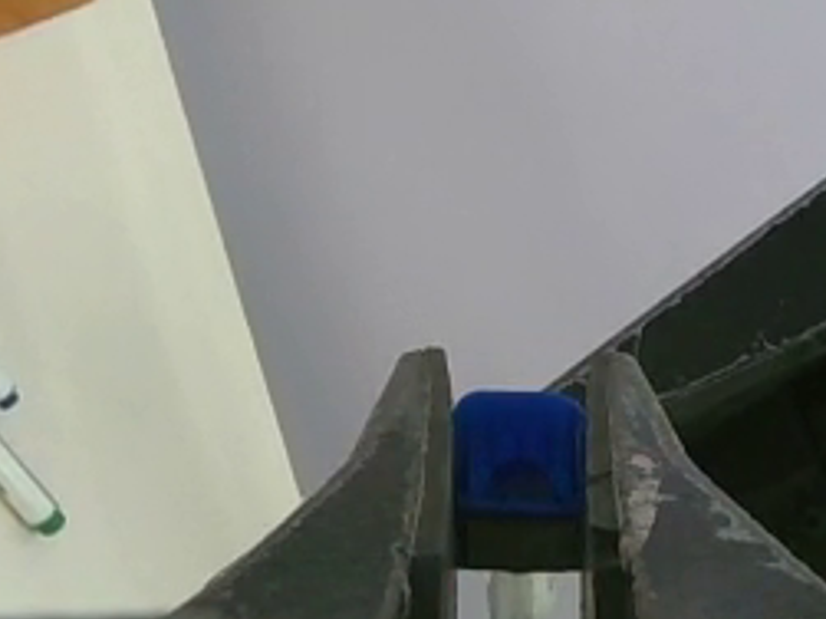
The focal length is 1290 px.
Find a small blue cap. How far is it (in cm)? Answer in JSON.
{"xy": [515, 436], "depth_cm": 12.4}
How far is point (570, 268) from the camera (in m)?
0.653
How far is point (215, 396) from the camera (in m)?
0.556
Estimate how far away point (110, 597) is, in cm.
43.5
